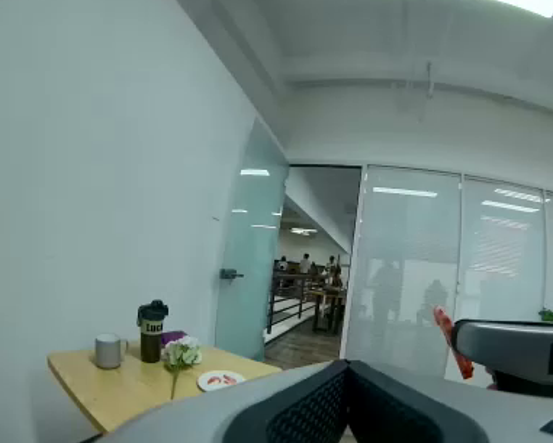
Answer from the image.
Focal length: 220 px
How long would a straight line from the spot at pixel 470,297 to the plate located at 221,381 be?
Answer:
~2.22 metres
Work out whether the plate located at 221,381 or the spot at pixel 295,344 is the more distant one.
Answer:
the spot at pixel 295,344
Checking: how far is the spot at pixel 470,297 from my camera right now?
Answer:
~1.47 metres
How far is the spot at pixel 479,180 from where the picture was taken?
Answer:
~1.67 metres
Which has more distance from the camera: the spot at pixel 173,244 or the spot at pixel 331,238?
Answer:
the spot at pixel 331,238
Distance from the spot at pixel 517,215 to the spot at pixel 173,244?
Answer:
~3.12 metres
